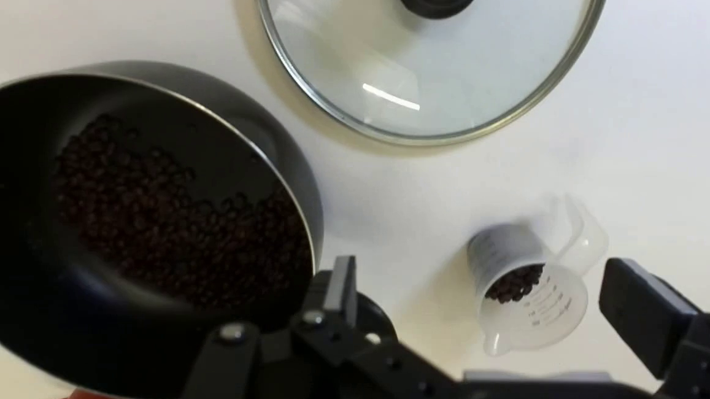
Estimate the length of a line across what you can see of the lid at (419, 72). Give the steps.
Physical size ≈ 21.0 cm
Endpoints: (289, 72), (565, 72)
Apparent size = 565 − 289 = 276 px
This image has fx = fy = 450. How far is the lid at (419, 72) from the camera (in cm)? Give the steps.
Depth = focal length × physical size / apparent size = 450 × 21.0 / 276 = 34.2 cm
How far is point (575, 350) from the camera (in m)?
0.472
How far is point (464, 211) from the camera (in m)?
0.400
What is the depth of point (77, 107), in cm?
34.2
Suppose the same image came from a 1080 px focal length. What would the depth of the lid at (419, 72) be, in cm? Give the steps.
Depth = focal length × physical size / apparent size = 1080 × 21.0 / 276 = 82.2 cm
